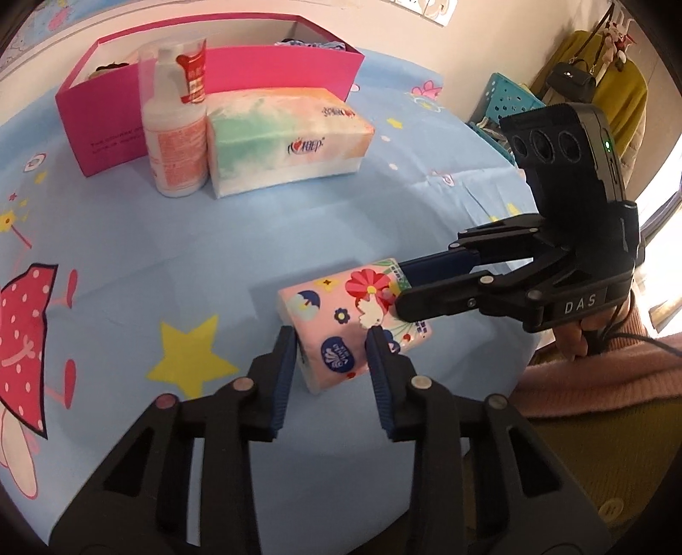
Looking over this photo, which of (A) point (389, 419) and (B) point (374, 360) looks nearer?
(A) point (389, 419)

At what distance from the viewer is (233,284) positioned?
0.146 metres

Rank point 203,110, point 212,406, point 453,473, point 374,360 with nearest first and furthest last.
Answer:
point 453,473, point 212,406, point 374,360, point 203,110

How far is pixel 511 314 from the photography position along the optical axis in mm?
97

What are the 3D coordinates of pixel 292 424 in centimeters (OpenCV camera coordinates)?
(-2.0, 7.9, 11.6)

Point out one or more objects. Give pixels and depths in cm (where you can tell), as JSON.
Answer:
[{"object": "blue cartoon tablecloth", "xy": [128, 265], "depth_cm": 13.0}, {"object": "teal basket", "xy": [512, 98], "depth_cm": 53.4}, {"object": "lotion bottle", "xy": [177, 124], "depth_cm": 12.0}, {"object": "small pink tissue pack", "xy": [350, 320], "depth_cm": 12.4}, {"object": "open pink box", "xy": [107, 111]}, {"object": "large pastel tissue pack", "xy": [286, 137], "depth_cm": 15.4}]

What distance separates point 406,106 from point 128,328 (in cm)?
47.1

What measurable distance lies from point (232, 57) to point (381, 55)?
387mm

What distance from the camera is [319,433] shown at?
0.117m

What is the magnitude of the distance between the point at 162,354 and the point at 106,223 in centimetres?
11.1

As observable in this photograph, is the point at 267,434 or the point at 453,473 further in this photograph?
the point at 267,434

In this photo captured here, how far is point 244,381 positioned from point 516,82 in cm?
113.1

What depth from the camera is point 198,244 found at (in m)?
0.152

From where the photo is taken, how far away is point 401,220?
0.697 ft

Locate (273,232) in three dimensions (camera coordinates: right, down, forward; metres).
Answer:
(-0.038, -0.025, 0.172)

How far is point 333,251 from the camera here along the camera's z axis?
0.178 metres

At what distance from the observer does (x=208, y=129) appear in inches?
5.61

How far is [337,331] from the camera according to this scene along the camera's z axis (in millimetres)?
120
